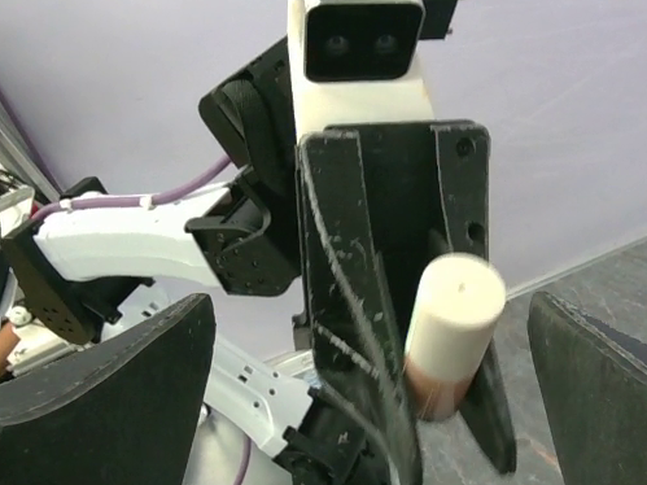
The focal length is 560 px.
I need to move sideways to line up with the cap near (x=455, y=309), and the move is 2.2 cm right.
